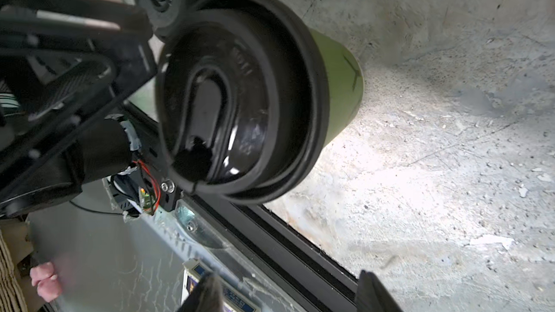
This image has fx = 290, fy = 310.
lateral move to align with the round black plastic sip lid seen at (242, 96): left by 0.6 in
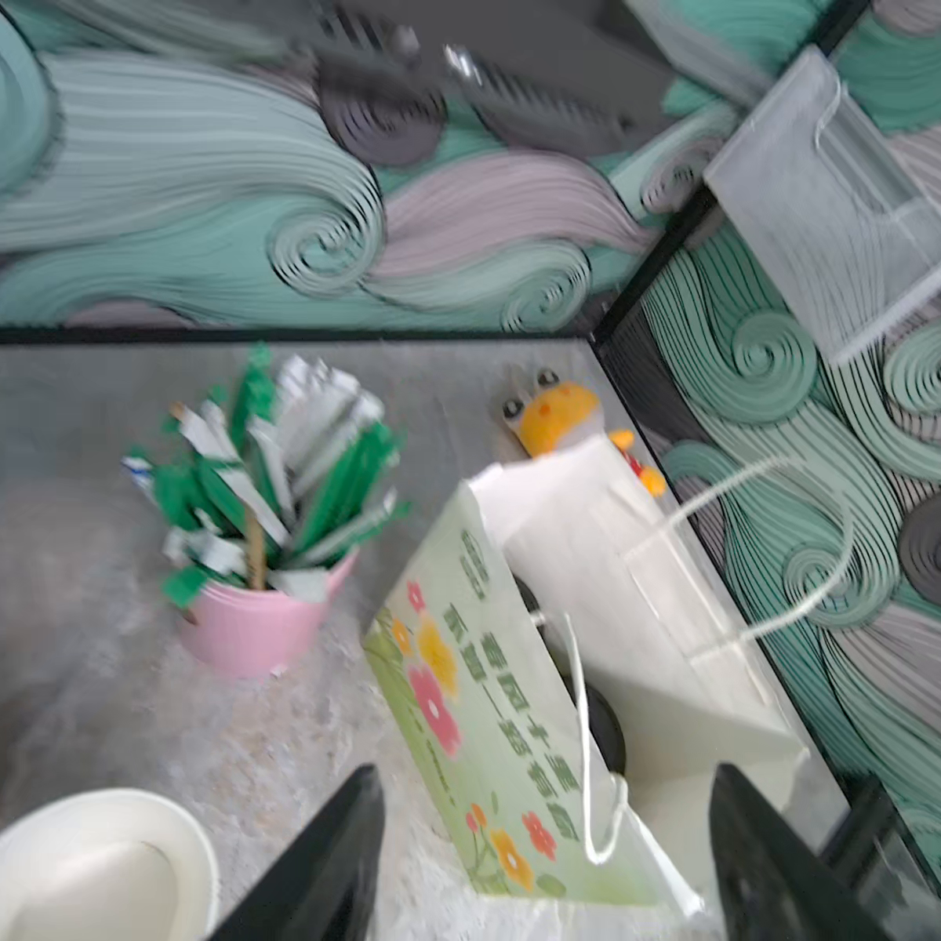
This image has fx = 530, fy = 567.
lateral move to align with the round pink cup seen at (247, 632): left by 7.4 in
